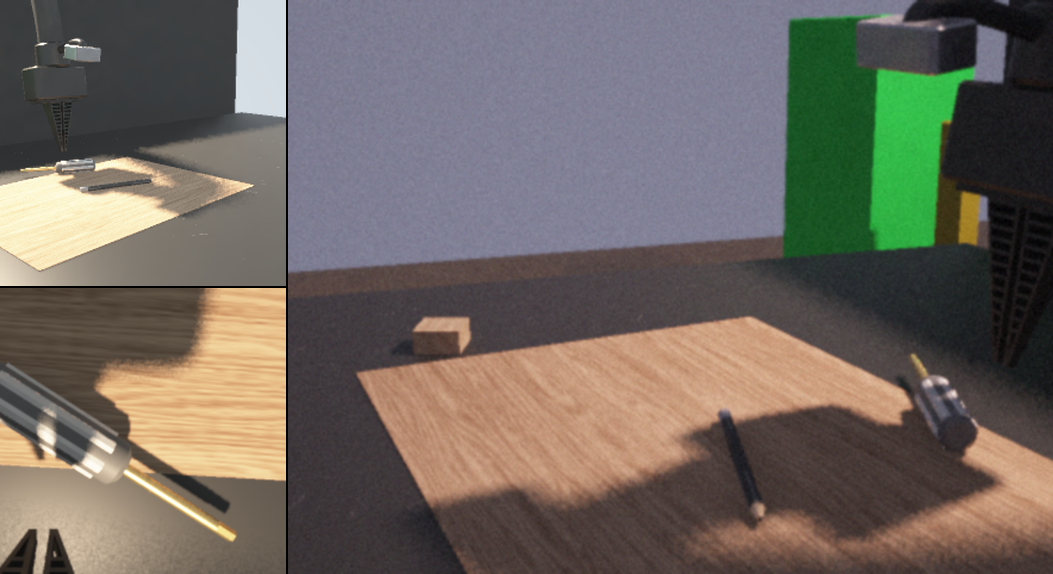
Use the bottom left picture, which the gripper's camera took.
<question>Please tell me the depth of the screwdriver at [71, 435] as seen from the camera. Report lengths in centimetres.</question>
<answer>18.0 centimetres.</answer>
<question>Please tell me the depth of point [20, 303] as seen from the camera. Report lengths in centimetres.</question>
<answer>18.7 centimetres.</answer>
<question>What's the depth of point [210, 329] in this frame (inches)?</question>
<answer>8.0 inches.</answer>
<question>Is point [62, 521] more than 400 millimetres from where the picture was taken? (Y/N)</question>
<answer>N.</answer>
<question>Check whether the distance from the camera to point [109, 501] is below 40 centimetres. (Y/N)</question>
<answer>Y.</answer>
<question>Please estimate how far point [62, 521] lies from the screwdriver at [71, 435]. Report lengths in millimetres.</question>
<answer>52 millimetres.</answer>
